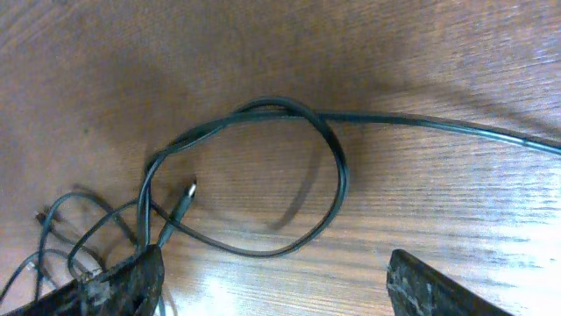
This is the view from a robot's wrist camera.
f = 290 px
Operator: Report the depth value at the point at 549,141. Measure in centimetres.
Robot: 9.0 centimetres.
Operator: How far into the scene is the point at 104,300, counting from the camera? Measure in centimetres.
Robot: 6.4 centimetres.
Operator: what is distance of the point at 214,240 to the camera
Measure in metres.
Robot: 0.175 metres.
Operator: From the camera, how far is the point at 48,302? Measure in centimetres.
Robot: 5.8 centimetres.
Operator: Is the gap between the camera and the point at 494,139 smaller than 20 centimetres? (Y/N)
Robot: Y.
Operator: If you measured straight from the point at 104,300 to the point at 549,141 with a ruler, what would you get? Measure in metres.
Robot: 0.134 metres.
